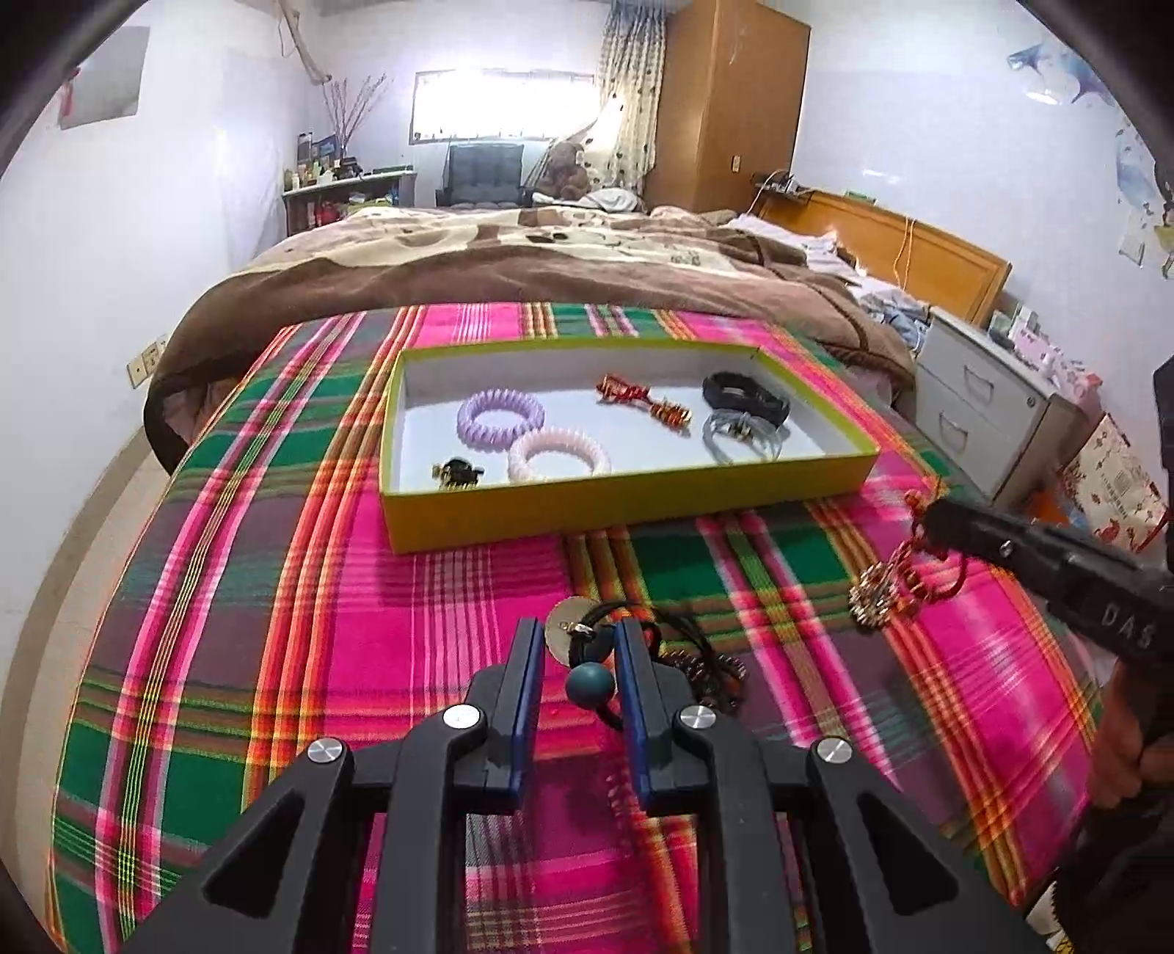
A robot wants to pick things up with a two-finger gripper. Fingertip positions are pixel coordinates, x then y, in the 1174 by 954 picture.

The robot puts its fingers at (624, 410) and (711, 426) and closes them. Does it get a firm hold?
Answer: No

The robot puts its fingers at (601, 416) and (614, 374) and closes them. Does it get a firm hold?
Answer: No

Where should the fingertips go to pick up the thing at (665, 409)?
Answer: [[655, 440], [675, 399]]

